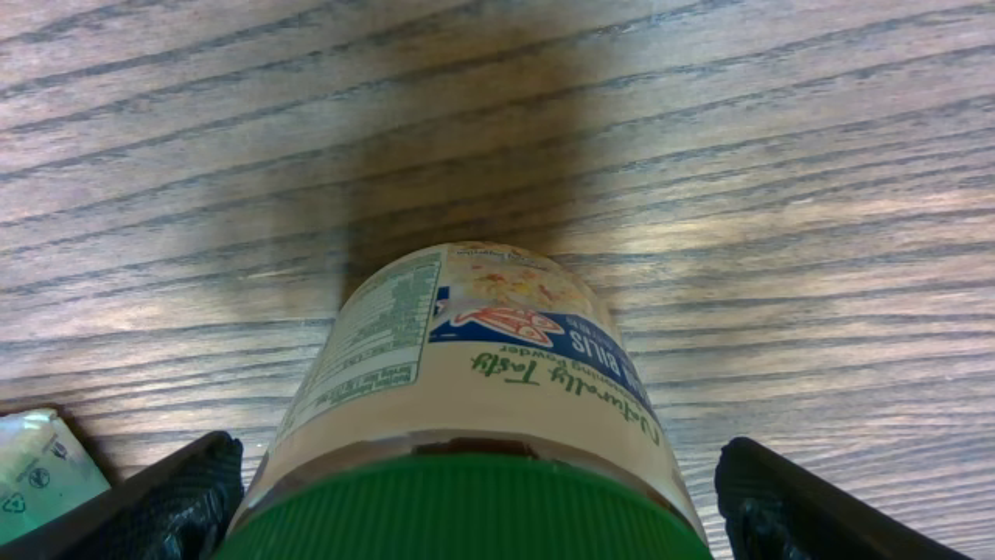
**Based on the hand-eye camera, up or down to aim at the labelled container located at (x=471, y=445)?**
up

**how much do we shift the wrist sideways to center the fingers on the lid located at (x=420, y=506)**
7 millimeters to the left

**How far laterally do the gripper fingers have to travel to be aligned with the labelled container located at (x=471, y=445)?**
2 millimeters to the left

